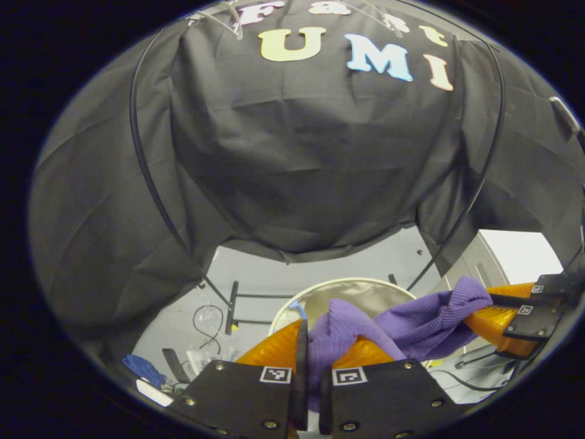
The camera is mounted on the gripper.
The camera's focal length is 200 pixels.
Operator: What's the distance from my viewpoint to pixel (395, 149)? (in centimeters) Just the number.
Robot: 68.8
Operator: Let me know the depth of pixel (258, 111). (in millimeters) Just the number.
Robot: 630
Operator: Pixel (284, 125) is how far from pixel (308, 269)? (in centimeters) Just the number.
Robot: 83.4
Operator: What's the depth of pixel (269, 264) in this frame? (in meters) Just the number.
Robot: 1.102
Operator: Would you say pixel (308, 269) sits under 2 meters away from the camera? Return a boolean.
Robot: True
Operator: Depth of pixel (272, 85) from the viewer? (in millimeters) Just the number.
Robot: 549
